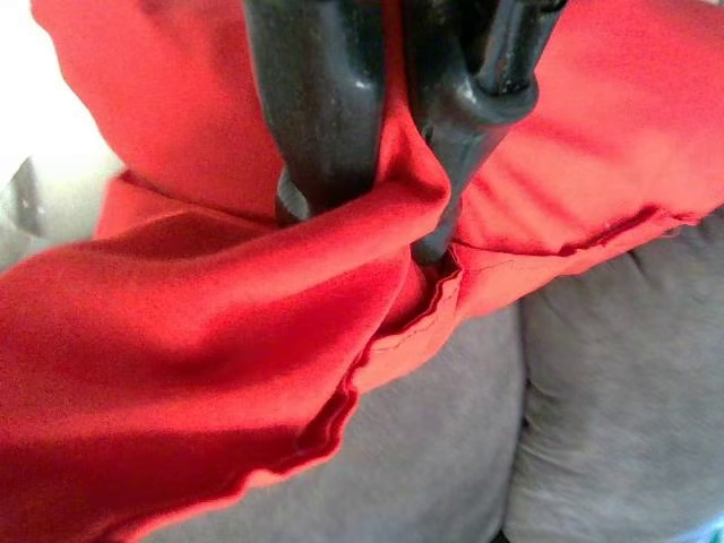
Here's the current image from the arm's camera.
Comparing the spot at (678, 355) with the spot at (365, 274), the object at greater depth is the spot at (678, 355).
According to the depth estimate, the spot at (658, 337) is 276 millimetres from the camera.
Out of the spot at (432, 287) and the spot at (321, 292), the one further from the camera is the spot at (432, 287).
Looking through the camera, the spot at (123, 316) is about 66 millimetres away.
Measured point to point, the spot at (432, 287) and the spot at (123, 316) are 56 millimetres apart.
